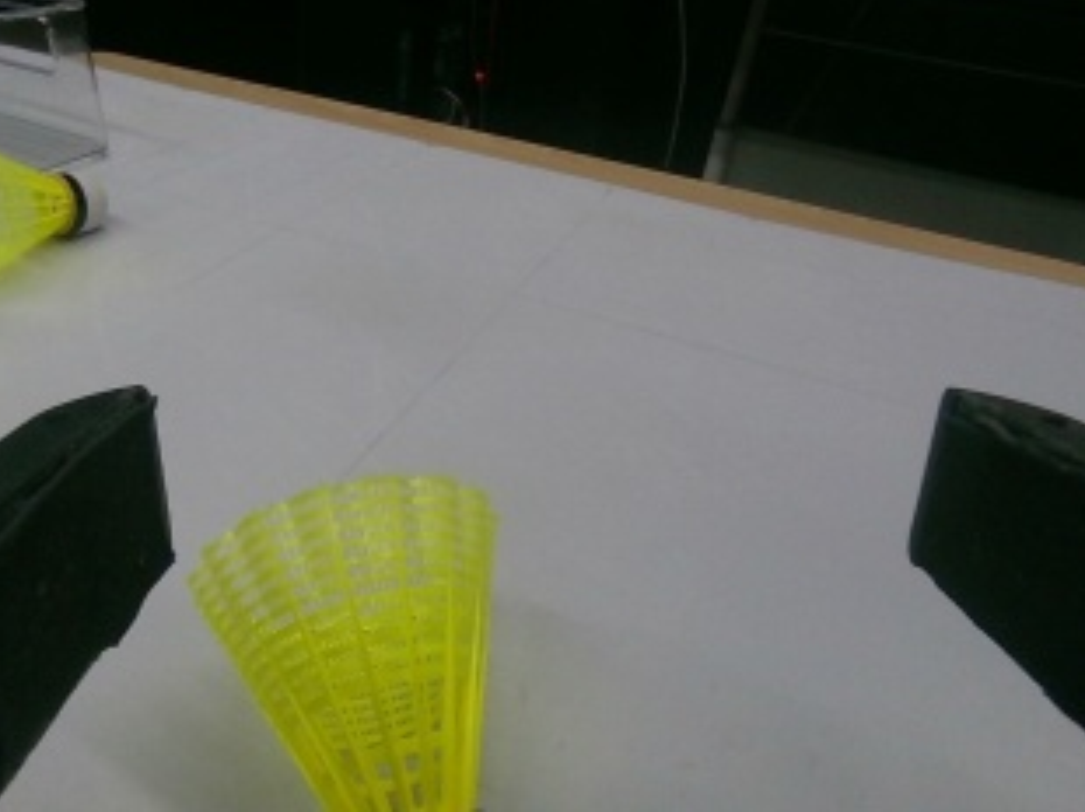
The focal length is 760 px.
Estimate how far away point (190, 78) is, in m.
0.549
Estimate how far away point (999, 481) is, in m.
0.078
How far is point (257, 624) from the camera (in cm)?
13.5
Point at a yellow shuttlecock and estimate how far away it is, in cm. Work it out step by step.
Location: (337, 586)
Endpoints: (225, 644), (484, 644)
Span in the image = 484 - 225 = 259 px
Real span ≈ 4.8 cm
Depth = focal length × real span / span in the image = 760 × 4.8 / 259 = 14.1 cm
